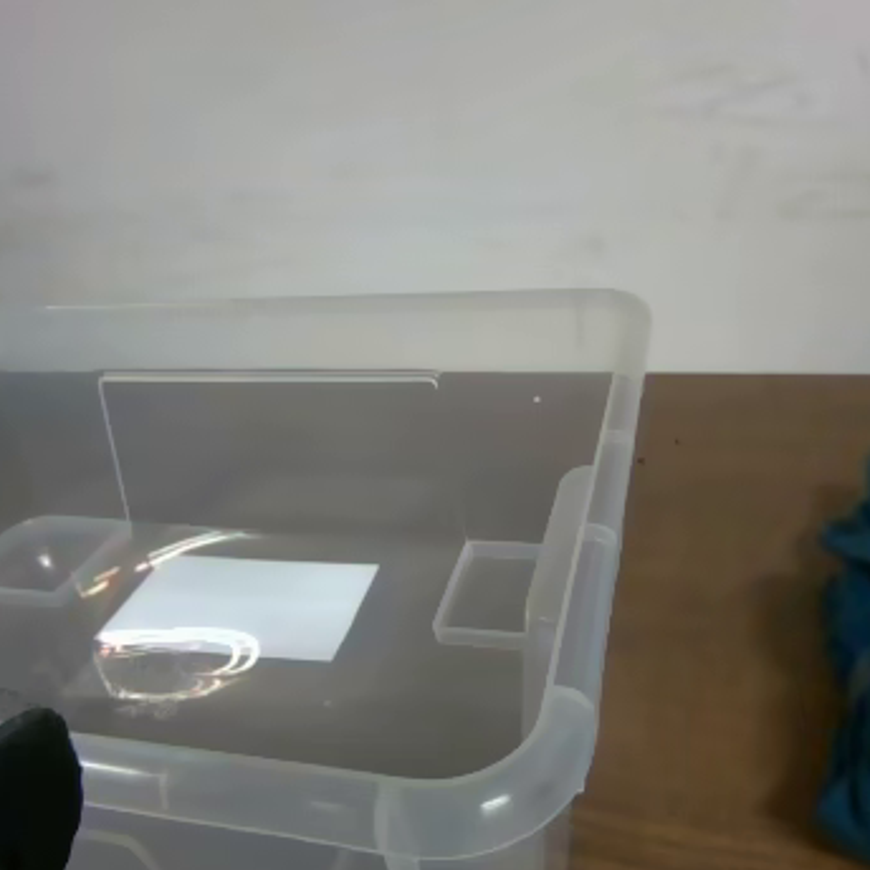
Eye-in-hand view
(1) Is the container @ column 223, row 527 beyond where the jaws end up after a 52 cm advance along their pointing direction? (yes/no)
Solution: No.
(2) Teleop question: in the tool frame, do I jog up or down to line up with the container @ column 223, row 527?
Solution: Down.
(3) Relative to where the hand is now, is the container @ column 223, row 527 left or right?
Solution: Left.
